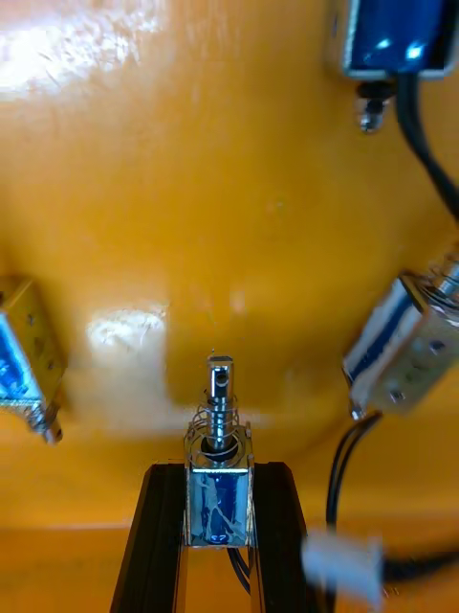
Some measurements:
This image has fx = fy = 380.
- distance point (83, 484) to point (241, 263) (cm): 10.5
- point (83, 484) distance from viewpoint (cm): 13.4
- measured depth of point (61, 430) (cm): 11.0
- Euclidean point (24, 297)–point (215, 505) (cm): 6.5
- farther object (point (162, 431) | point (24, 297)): point (162, 431)
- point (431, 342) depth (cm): 7.5
